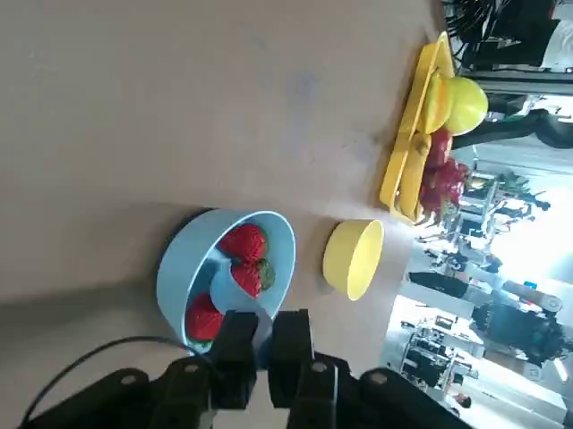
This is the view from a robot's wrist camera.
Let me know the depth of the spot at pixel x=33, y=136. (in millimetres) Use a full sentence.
In this image, the depth of the spot at pixel x=33, y=136 is roughly 163mm.
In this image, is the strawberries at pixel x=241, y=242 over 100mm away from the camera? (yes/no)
yes
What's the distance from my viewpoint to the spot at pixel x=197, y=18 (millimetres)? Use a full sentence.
The distance from the camera to the spot at pixel x=197, y=18 is 220mm.
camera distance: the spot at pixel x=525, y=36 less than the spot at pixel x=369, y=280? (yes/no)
no
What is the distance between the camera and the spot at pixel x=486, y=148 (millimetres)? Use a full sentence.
The spot at pixel x=486, y=148 has a depth from the camera of 5596mm.
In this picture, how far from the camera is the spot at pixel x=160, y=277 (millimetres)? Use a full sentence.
The spot at pixel x=160, y=277 lies at roughly 235mm from the camera.
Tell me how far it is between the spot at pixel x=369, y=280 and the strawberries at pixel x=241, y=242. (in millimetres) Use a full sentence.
The spot at pixel x=369, y=280 and the strawberries at pixel x=241, y=242 sit about 310mm from each other.
